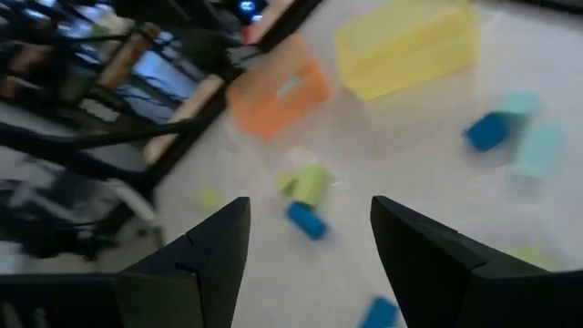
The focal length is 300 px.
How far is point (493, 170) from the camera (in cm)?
33.8
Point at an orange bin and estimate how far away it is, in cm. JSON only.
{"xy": [292, 87], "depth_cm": 50.1}
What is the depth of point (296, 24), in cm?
68.2
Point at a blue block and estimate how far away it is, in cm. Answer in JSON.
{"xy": [486, 133], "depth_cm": 33.8}
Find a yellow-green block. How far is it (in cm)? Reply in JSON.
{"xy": [308, 192], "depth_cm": 44.2}
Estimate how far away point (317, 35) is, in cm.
62.8
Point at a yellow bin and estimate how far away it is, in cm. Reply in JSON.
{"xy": [381, 64], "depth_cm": 41.4}
